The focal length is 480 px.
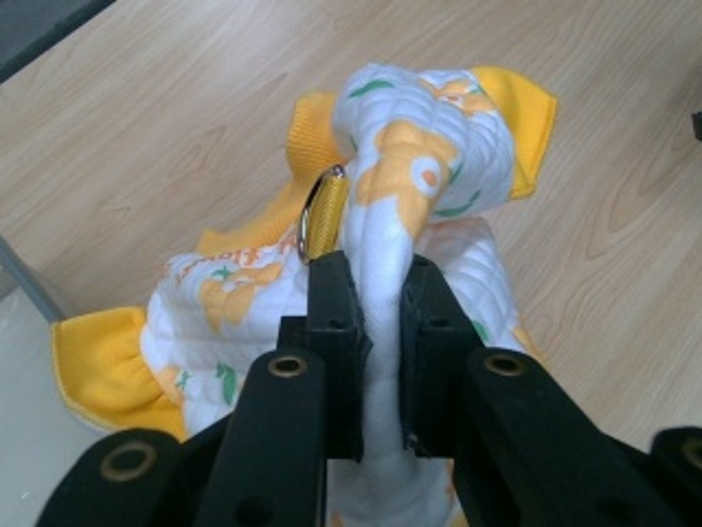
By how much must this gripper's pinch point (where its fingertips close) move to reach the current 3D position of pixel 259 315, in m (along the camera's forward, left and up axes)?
(0.015, 0.027, -0.007)

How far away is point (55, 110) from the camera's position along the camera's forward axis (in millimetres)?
384

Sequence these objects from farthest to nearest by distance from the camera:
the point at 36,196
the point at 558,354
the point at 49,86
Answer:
1. the point at 49,86
2. the point at 36,196
3. the point at 558,354

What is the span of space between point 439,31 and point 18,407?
0.429m

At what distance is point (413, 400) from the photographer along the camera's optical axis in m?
0.082

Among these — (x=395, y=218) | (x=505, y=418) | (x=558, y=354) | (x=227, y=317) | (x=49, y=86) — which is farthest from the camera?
(x=49, y=86)

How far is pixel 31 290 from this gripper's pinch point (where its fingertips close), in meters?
0.202

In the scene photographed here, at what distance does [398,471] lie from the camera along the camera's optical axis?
89 millimetres

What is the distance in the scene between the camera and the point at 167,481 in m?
0.054

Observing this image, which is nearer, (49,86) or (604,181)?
(604,181)

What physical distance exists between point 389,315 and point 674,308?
0.308m

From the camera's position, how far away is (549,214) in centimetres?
34.7

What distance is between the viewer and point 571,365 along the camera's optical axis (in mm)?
307

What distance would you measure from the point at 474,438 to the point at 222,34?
1.414 feet

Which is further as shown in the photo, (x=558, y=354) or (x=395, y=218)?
(x=558, y=354)

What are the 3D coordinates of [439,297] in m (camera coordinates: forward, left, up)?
(0.088, -0.016, -0.006)

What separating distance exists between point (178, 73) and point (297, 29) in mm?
110

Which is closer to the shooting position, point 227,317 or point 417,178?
point 417,178

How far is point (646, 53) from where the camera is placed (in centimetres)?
40.1

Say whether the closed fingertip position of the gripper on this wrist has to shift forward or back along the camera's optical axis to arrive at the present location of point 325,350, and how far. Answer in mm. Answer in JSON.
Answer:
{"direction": "back", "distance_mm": 36}

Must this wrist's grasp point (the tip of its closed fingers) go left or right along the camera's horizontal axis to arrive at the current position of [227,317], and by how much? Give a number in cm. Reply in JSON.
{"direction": "left", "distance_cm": 4.0}

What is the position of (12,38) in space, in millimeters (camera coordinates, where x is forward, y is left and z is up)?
(1216, 912, 606)

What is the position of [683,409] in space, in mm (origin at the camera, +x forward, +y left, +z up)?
(298, -200, -88)

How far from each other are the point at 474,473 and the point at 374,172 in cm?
6.1

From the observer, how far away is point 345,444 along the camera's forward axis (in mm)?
80

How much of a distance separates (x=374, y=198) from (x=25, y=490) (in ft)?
1.016

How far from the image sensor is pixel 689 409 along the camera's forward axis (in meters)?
0.298
